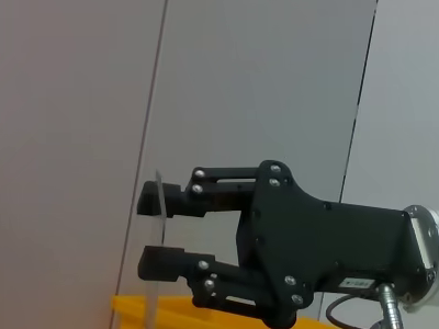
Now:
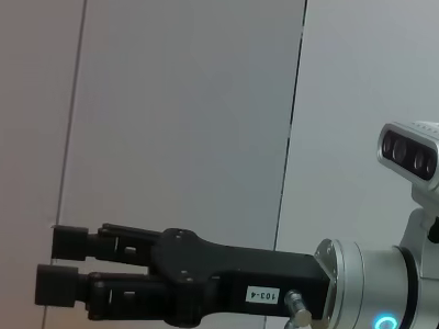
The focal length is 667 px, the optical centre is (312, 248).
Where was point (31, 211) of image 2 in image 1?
[116, 160]
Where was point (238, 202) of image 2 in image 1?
[305, 167]
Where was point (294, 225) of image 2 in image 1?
[358, 194]
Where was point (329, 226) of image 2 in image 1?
[392, 196]
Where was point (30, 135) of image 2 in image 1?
[118, 89]
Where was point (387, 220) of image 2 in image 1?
out of view
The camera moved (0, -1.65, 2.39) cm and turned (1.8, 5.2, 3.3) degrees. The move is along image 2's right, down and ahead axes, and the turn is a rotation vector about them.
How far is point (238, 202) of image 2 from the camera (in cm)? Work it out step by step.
Same point in image 1: (305, 167)
Lens distortion: small
Without the rotation = (305, 167) rotated by (-1.8, -5.2, -3.3) degrees = (240, 190)
Disparity in y = 190 − 202 = -12 px
Pixels from centre = 190 − 248 = -58 px
Depth = (focal length × move down − pixels from centre × move ahead) / disparity = (667 × (-1.65) − (-58) × 2.39) / (-12) = (-1100.55 − (-138.62)) / (-12) = -961.93 / (-12) = 80.2 cm
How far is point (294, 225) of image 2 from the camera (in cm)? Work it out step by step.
Same point in image 1: (358, 194)
Lens distortion: small
Without the rotation = (358, 194) rotated by (-1.8, -5.2, -3.3) degrees = (295, 214)
Disparity in y = 214 − 225 = -11 px
Pixels from centre = 214 − 248 = -34 px
Depth = (focal length × move down − pixels from centre × move ahead) / disparity = (667 × (-1.65) − (-34) × 2.39) / (-11) = (-1100.55 − (-81.26)) / (-11) = -1019.29 / (-11) = 92.7 cm
